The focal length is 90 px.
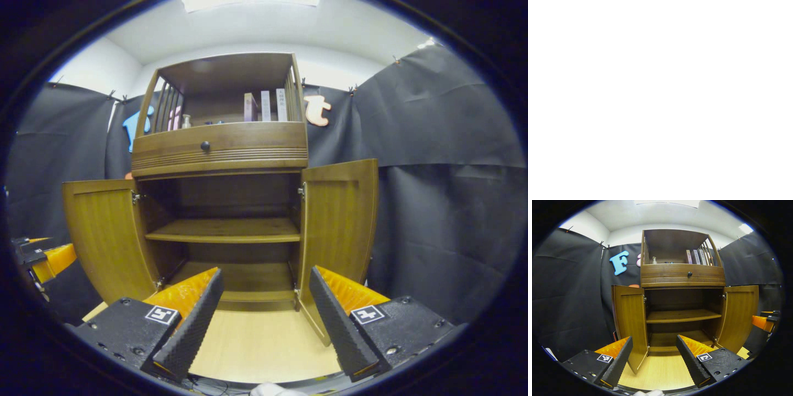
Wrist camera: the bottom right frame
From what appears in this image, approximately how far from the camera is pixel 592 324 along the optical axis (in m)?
0.617

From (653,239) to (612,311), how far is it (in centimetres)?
95.5

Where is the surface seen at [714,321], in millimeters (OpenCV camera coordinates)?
(421, 208, 590)

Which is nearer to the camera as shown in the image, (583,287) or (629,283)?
(583,287)

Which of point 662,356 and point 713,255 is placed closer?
point 662,356

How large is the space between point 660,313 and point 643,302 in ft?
0.893

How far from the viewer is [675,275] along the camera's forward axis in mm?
457

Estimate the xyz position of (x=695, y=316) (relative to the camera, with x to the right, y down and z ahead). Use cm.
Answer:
(21.8, 13.8, 53.5)

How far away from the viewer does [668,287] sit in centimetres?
46.0

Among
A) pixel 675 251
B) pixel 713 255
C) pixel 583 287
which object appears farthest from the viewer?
pixel 713 255

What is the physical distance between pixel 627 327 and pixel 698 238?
0.895 meters

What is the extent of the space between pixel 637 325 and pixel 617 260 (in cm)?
90.7

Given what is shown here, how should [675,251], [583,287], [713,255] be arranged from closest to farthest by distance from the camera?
1. [583,287]
2. [675,251]
3. [713,255]

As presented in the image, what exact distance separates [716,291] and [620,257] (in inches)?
42.40

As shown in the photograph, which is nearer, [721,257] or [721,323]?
[721,323]

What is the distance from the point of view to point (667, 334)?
2.592 feet

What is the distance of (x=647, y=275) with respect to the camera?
45.1cm

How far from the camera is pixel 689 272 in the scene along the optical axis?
1.461 ft

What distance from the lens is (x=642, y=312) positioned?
438mm

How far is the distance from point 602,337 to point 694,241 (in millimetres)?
1462

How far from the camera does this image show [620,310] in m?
0.243

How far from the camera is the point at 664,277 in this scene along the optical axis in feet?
1.495

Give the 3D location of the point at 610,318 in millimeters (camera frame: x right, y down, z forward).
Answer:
(-602, 279, 863)
